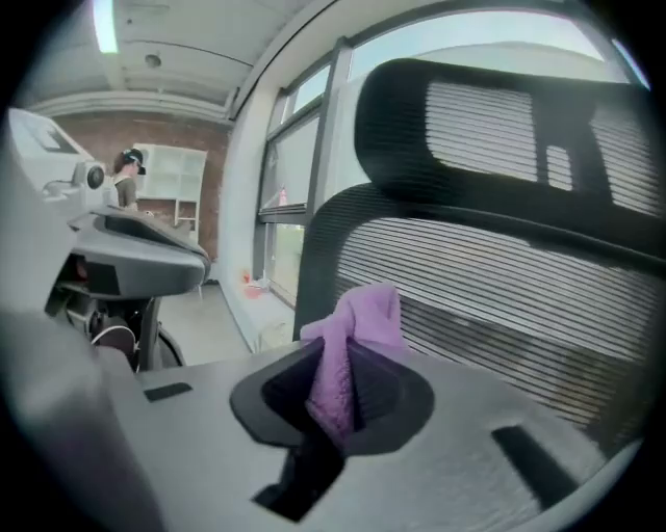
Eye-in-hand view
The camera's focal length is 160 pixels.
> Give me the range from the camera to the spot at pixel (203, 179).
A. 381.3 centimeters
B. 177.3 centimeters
B
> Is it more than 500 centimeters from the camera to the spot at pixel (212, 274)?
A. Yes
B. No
B
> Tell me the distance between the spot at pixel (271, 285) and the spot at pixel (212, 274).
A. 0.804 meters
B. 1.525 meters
B
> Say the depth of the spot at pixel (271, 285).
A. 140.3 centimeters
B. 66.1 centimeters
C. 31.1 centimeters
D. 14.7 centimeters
A
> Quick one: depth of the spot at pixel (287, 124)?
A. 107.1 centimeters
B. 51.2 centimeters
A
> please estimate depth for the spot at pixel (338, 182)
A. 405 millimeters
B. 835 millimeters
B
